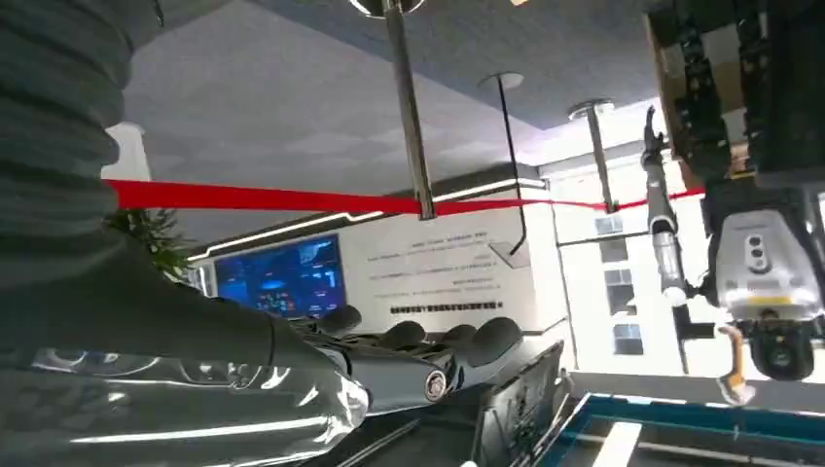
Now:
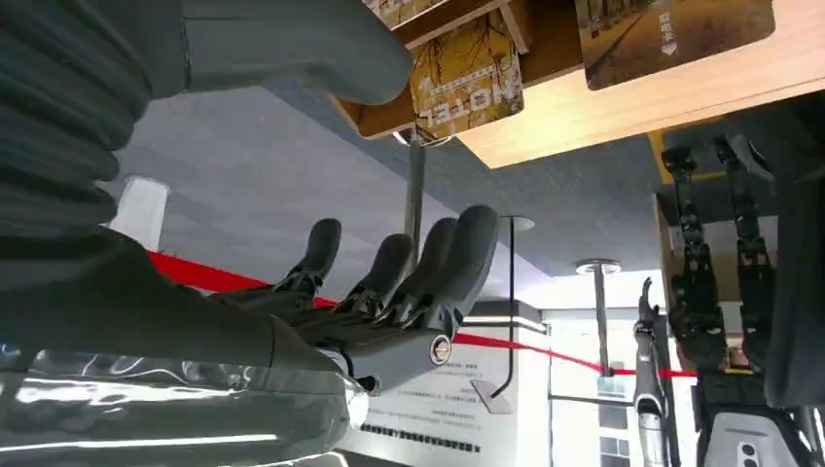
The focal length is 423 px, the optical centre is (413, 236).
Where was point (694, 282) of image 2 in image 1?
[697, 100]
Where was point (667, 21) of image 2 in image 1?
out of view
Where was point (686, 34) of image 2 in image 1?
out of view
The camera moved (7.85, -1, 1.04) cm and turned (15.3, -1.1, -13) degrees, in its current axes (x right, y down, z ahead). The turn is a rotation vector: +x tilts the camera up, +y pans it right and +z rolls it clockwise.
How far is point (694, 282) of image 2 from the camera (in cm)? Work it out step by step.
Match in image 1: (697, 100)
Lens distortion: small
Corrected for the turn = (697, 100) rotated by (-15.3, 1.1, 13) degrees = (711, 282)
Disparity in x = 711 - 694 = 17 px
Pixels from centre = 711 - 413 = 298 px
Depth = (focal length * move right - pixels from centre * move ahead) / disparity = (423 * 7.85 - 298 * 1.04) / 17 = (3320.55 - 309.92) / 17 = 3010.63 / 17 = 177.1 cm
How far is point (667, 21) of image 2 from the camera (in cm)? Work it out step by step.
Match in image 1: out of view, so can't triangulate
Depth ≈ 14.2 cm
